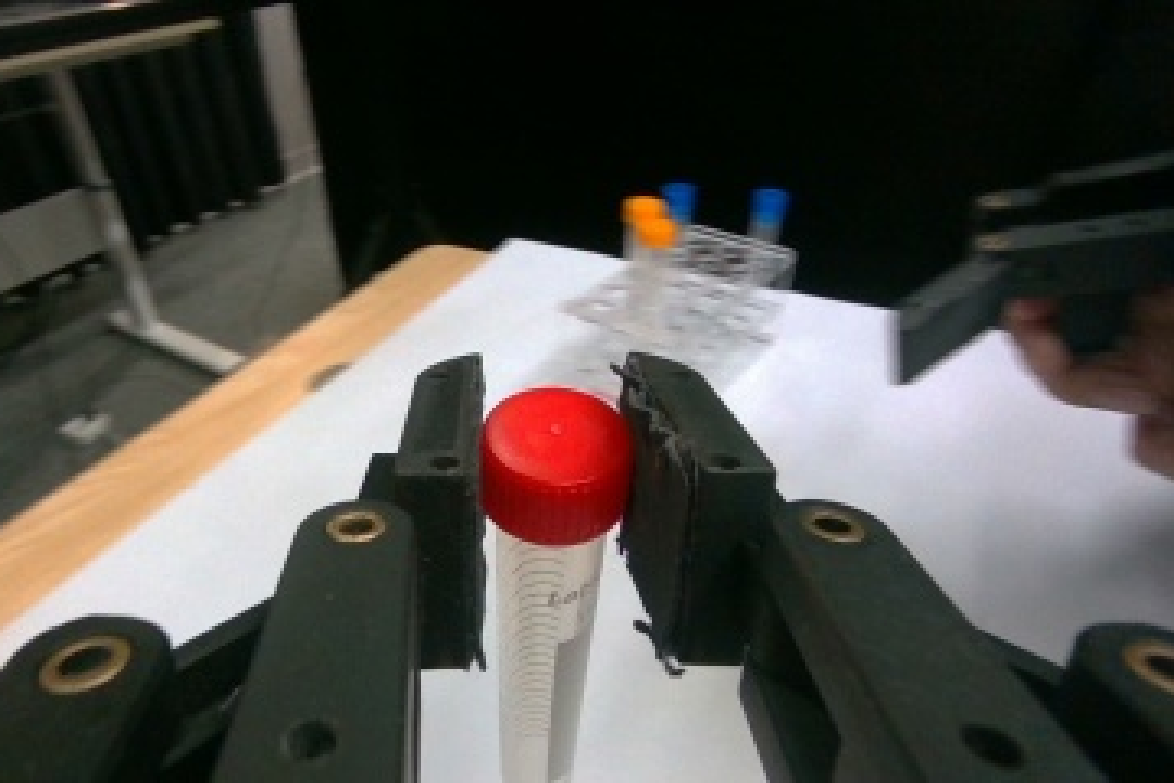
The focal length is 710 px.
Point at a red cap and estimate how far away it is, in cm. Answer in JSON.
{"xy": [556, 435], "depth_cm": 9.1}
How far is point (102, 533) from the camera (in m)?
0.422
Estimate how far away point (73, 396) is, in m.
1.633
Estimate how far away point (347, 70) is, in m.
1.369
